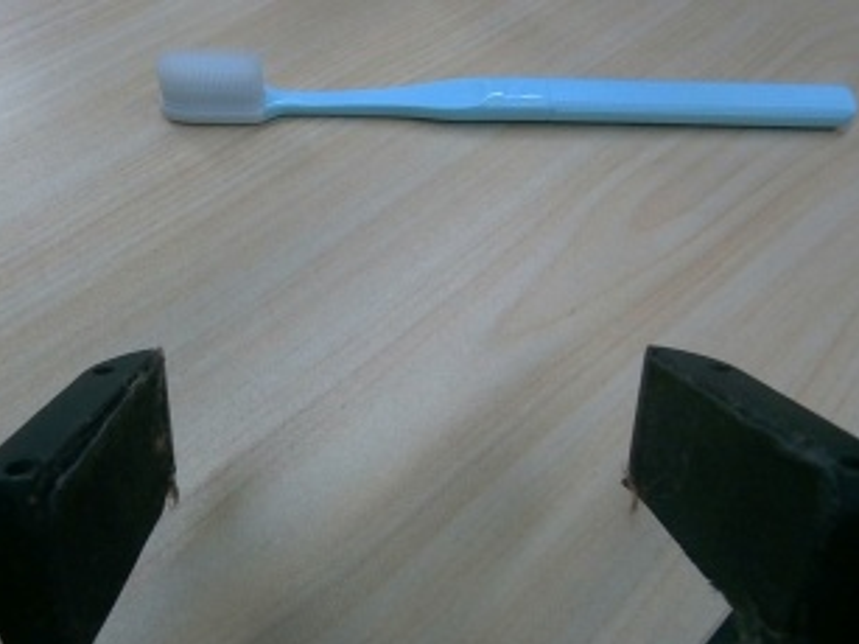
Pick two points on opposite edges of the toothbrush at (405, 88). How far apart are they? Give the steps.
True size ≈ 18.6 cm
Edge pixels: (160, 86), (851, 92)
Apparent size = sqrt((851 - 160)^2 + (92 - 86)^2) = 691 px
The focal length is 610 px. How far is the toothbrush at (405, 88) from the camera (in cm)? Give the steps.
Depth = focal length * true size / apparent size = 610 * 18.6 / 691 = 16.4 cm
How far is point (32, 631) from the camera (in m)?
0.064
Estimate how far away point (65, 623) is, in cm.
6.4
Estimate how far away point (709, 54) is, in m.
0.179
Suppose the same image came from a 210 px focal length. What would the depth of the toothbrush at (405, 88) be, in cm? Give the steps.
Depth = focal length * true size / apparent size = 210 * 18.6 / 691 = 5.7 cm
